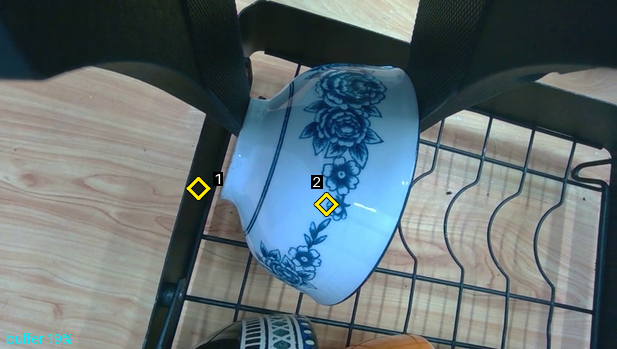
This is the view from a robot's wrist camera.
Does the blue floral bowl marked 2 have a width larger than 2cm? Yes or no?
yes
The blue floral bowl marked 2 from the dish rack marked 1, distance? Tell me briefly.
Straight line: 9.0cm.
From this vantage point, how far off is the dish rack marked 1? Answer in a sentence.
The camera is 15.9cm from the dish rack marked 1.
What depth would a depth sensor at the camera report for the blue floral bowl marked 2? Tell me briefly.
Around 9.4cm.
